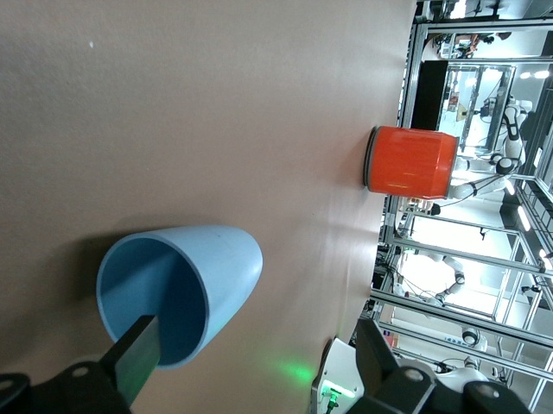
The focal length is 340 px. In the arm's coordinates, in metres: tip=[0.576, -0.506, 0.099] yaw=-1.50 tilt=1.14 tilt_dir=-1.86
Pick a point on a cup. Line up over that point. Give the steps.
Cup: pixel (187, 285)
Going straight down, the gripper lands at: (205, 318)
Offset right in the image ≈ 0.044 m (measured in the arm's xy plane; from this camera angle, the point appears left of the landing spot)
Offset up in the image ≈ -0.025 m (measured in the arm's xy plane; from this camera angle, the point appears above the landing spot)
Image right, in the arm's axes = (cos(yaw), sin(yaw)) = (cos(-1.50), sin(-1.50)) = (0.071, -0.997)
Image up, in the arm's axes = (-sin(yaw), cos(yaw)) = (0.997, 0.071)
Move = offset right · image right + offset up · image up = 0.044 · (0.071, -0.997) + (-0.025) · (0.997, 0.071) = (-0.022, -0.046) m
Goal = tip + move = (0.576, -0.506) + (-0.022, -0.046) = (0.554, -0.552) m
Distance to move = √((-0.022)² + (-0.046)²) = 0.051 m
Lined up before the move (within 0.02 m)? 0.051 ≥ 0.02, so no
